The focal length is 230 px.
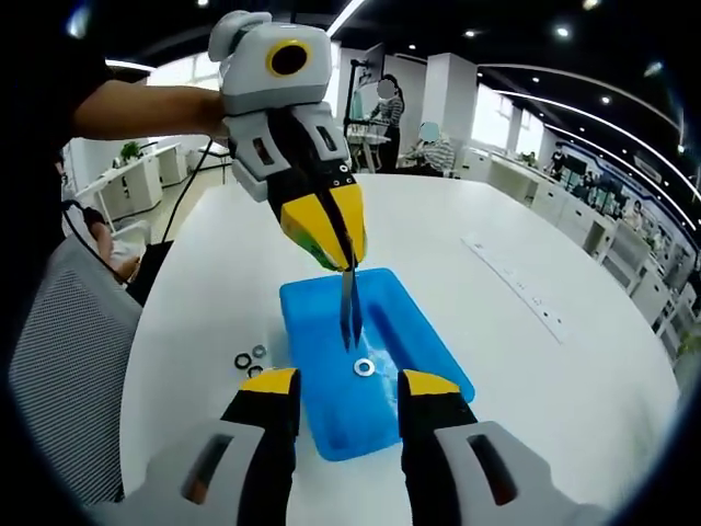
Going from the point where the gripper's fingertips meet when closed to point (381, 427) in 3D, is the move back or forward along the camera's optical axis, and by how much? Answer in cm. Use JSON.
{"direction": "forward", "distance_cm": 3.6}

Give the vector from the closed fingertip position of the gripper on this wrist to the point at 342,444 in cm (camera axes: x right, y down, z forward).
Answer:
(-1.2, 8.2, 2.3)

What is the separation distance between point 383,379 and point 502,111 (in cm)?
604.2

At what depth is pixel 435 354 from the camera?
183 mm

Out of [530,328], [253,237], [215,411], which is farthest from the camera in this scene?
[253,237]

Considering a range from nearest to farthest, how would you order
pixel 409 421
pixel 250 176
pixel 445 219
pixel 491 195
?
pixel 409 421 < pixel 250 176 < pixel 445 219 < pixel 491 195

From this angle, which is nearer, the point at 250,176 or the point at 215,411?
the point at 250,176

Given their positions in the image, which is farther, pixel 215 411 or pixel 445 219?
pixel 445 219

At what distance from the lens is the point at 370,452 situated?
109 mm

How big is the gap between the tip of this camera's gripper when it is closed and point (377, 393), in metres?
0.084

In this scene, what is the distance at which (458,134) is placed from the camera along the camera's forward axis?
139.28 inches

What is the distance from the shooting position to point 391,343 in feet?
0.766

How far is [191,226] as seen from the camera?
0.408 metres

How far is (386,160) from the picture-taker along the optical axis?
2328 millimetres

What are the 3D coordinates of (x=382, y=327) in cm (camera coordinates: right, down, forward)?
(3.4, 6.6, 25.1)

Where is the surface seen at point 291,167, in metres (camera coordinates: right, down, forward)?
(-0.036, -0.060, 0.125)

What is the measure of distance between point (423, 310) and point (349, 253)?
18.5 centimetres

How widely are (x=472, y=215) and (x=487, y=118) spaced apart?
16.692ft

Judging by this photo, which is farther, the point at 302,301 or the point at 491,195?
the point at 491,195

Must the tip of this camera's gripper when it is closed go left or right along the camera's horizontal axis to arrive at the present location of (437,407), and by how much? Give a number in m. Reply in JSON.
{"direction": "right", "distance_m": 0.028}

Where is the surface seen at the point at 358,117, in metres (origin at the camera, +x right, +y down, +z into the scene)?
(0.052, -1.230, 1.610)

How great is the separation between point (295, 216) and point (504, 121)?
19.976ft

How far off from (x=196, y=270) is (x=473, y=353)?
400mm

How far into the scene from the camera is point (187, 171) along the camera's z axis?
3261mm

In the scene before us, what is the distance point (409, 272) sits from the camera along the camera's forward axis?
340 millimetres

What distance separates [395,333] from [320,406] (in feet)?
0.359

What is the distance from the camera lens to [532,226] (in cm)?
59.2
